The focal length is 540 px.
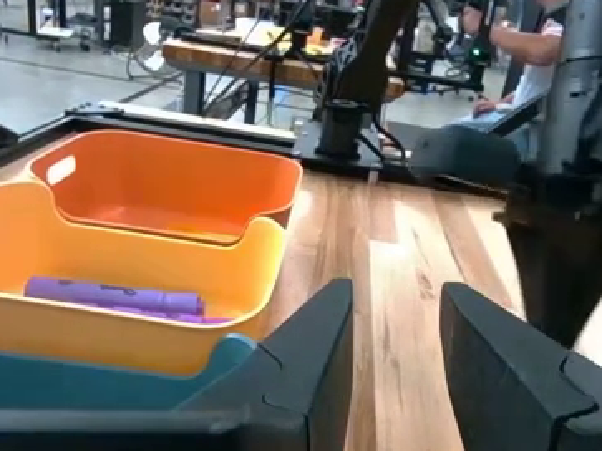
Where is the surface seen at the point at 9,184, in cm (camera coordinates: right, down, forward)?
(-20.3, -2.9, 39.8)

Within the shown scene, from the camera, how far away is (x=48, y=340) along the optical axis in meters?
0.286

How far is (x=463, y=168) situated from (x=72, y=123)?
673 millimetres

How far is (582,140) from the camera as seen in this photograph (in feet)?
0.820

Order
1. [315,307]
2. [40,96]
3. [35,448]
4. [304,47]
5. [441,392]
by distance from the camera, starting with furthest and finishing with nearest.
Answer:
[40,96], [304,47], [441,392], [315,307], [35,448]

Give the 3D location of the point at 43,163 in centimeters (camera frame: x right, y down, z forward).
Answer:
(-20.8, -5.1, 46.1)

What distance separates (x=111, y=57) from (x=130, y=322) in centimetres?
471.2

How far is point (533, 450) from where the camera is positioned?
2.48 inches

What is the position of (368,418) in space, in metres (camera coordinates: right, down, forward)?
(0.043, 0.121, 0.336)

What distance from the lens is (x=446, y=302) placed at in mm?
95

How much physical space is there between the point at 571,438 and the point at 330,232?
527mm

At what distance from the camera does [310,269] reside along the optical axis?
0.501 m

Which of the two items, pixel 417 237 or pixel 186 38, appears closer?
pixel 417 237

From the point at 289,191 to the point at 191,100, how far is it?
87.3cm

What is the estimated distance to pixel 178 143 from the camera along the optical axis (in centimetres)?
55.0

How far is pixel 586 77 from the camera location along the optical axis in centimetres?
25.9

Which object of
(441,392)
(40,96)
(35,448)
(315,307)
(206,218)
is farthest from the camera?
(40,96)

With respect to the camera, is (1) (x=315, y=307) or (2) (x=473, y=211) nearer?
(1) (x=315, y=307)

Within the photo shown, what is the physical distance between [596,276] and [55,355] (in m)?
0.286

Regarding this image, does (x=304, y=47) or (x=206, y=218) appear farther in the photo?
(x=304, y=47)

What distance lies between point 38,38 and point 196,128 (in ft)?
13.408

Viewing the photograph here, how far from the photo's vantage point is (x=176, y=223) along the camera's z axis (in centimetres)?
56.2

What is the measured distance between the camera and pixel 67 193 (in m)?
0.517
